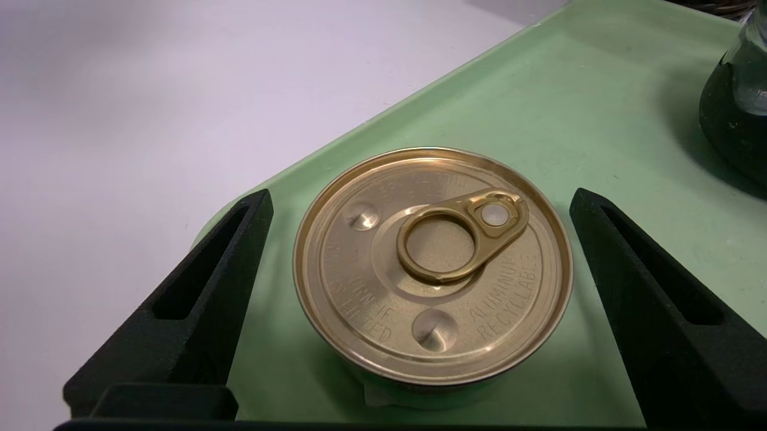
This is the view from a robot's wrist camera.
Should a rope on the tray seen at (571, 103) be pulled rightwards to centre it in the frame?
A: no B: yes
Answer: A
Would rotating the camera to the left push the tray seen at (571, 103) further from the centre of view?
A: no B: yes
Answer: B
